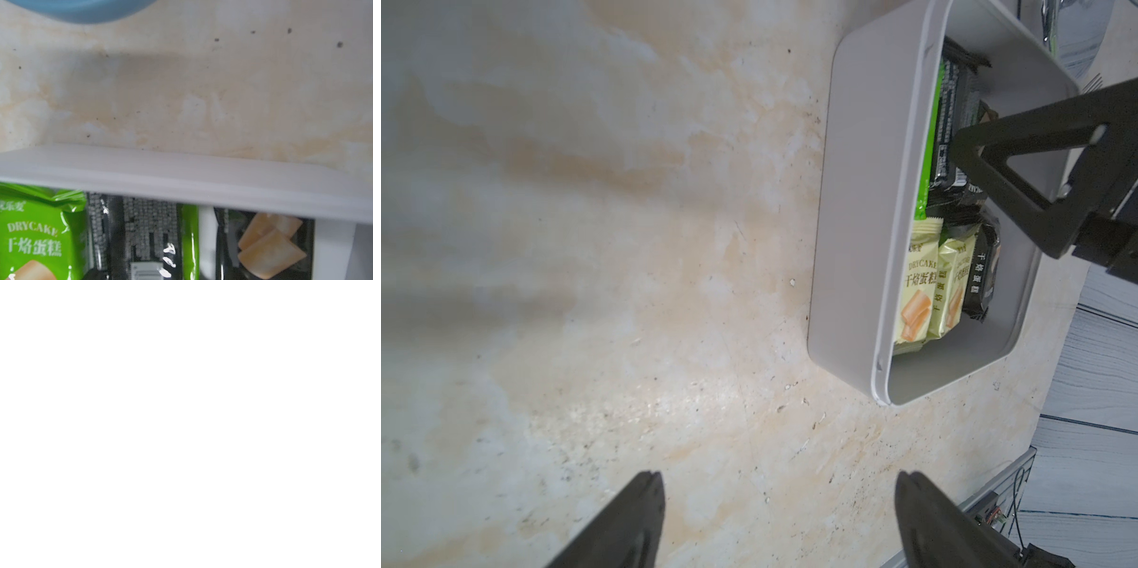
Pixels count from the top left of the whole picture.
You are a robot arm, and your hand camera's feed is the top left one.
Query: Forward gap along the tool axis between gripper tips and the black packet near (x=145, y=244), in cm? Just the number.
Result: 0.5
